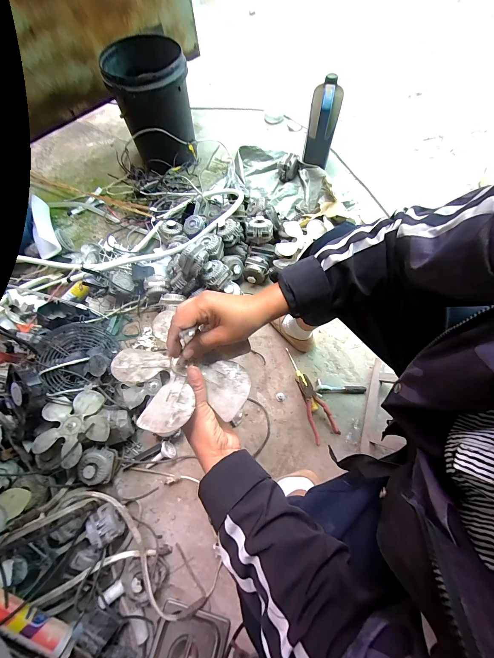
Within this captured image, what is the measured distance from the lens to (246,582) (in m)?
0.266

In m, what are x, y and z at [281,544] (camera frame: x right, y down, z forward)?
(0.034, 0.213, 0.261)

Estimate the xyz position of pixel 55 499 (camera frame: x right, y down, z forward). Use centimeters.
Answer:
(-46.2, 41.0, 63.4)

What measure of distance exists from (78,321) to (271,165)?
3.104 feet

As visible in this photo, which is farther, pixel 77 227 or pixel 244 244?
pixel 77 227

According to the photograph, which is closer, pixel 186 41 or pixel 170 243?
pixel 170 243

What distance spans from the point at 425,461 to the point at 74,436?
0.742 meters

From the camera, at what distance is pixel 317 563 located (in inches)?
10.01

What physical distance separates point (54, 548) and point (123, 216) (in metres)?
1.059

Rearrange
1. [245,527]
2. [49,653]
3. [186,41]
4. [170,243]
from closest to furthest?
[245,527], [49,653], [170,243], [186,41]

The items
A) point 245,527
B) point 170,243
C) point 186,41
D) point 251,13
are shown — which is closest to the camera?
point 245,527

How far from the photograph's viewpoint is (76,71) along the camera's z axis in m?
1.008

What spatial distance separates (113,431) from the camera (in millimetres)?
688

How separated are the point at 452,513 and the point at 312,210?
1017mm

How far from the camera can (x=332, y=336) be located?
34.33 inches

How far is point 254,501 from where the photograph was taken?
28.4cm

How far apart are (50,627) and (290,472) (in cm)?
58.4

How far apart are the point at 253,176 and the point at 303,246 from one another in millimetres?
447

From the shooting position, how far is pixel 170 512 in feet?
2.280

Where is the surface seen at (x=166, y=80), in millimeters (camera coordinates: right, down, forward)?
(-276, -857, 906)

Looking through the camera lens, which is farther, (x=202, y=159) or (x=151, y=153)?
(x=202, y=159)

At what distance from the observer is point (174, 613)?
0.590 m

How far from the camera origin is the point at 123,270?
3.098 feet
